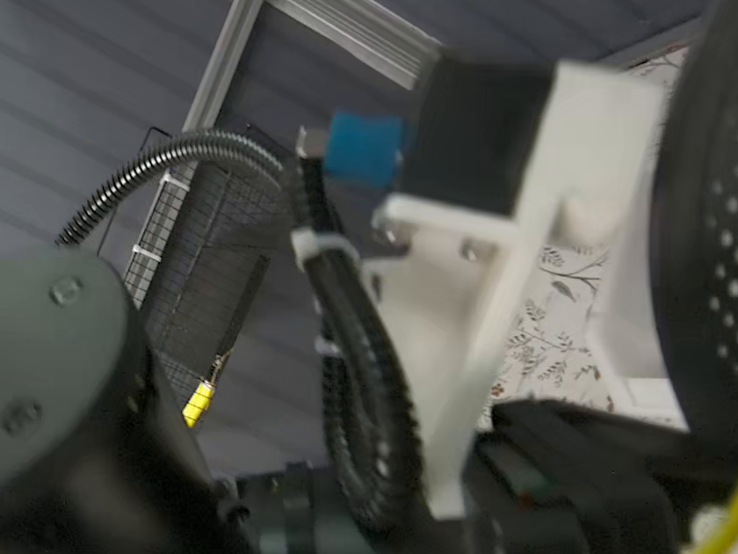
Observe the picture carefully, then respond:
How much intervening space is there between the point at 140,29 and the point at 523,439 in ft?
2.362

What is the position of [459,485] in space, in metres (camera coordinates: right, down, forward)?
(0.018, 0.042, 0.137)

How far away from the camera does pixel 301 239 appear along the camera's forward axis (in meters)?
0.140

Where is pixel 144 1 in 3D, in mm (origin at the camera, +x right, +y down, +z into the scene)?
(-272, -318, 716)

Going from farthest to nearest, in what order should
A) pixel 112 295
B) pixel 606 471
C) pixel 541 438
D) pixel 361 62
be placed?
pixel 361 62, pixel 541 438, pixel 606 471, pixel 112 295

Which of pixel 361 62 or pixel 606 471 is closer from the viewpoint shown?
pixel 606 471

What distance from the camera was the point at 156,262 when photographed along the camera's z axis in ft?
2.269

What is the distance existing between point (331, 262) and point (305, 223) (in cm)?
1.2

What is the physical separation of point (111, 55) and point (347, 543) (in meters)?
0.709

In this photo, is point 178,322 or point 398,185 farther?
point 178,322

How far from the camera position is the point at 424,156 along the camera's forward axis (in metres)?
0.138

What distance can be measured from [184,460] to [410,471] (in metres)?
0.046

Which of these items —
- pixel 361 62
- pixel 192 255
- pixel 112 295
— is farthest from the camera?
pixel 361 62

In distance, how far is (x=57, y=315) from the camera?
3.72 inches

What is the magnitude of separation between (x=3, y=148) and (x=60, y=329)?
0.666m

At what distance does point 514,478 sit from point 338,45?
792 mm

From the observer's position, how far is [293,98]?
813 millimetres

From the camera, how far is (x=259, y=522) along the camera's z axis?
137mm

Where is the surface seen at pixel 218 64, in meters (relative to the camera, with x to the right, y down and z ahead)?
(-0.186, -0.246, 0.743)

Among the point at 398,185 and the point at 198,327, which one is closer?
the point at 398,185

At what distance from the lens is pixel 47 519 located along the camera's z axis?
0.078 metres

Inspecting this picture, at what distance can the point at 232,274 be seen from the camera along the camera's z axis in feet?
2.088

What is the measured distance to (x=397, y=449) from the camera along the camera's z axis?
0.124 metres
